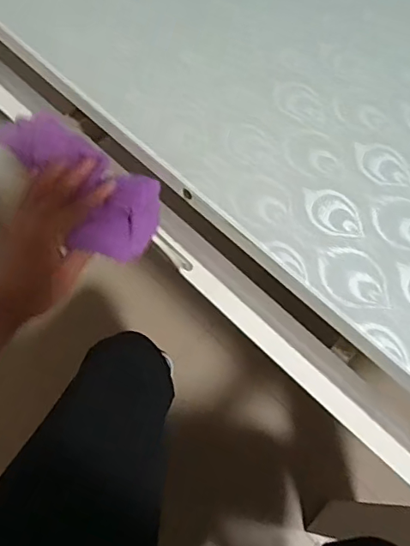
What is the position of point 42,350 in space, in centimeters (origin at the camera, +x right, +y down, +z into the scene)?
(-37.0, 17.5, 110.1)

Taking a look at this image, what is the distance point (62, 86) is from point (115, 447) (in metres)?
0.413

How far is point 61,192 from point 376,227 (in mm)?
266

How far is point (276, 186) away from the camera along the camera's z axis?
43.6cm

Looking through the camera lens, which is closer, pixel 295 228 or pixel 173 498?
pixel 295 228

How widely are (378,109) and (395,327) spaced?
202mm

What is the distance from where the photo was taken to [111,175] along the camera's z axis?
0.439 metres

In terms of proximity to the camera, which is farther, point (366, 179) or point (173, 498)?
point (173, 498)

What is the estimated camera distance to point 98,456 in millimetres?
587

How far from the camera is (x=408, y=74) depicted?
0.510 metres

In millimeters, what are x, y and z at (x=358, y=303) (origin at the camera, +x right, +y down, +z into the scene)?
(113, 24, 403)

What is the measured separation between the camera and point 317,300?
1.324 ft

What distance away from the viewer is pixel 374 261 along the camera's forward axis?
41.9 cm

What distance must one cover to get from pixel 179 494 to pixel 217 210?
32.35 inches

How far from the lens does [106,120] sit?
439 millimetres

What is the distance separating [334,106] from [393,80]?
69mm

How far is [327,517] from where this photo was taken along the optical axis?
39.46 inches

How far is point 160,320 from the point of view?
44.50 inches

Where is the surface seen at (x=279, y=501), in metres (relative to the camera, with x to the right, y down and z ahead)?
(0.142, 0.457, 1.034)

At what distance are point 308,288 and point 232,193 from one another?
10.0 centimetres
